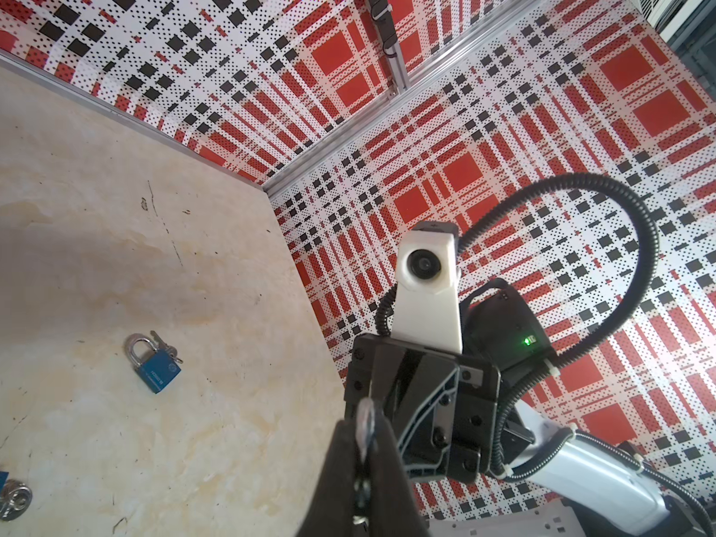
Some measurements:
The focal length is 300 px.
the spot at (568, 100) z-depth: 662 millimetres.
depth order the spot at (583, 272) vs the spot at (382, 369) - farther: The spot at (583, 272).
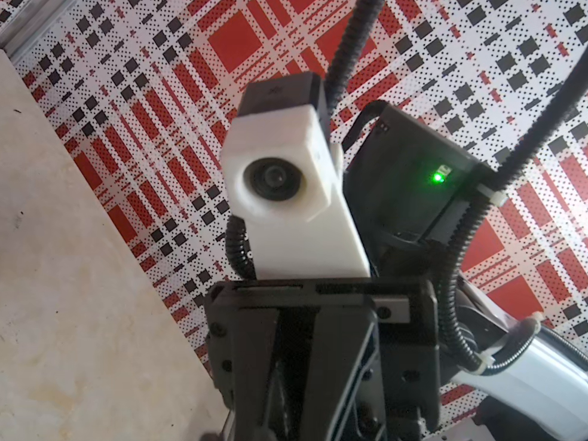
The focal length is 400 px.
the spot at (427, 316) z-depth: 171 millimetres.
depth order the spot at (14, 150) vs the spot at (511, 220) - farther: The spot at (511, 220).
